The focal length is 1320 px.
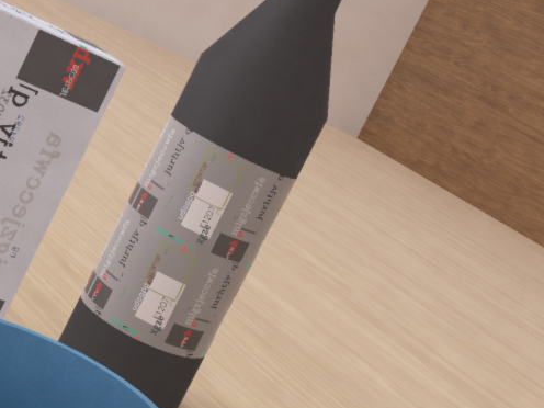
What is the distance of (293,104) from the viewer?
67.6 cm

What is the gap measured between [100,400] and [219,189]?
326 millimetres

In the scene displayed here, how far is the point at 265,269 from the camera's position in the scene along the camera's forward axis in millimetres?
1313

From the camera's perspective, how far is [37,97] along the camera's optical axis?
1.863 ft

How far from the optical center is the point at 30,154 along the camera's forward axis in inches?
22.65

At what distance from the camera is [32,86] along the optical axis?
565 mm

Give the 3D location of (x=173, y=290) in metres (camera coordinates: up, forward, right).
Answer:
(-0.045, 0.685, -0.051)

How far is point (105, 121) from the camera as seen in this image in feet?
5.87

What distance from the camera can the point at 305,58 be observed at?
0.68m

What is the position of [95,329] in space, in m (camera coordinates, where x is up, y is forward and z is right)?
(-0.066, 0.694, -0.093)

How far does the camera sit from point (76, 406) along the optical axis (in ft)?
1.18

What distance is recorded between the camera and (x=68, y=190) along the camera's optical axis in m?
1.20

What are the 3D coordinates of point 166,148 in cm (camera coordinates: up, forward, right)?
(2.9, 69.1, -5.5)
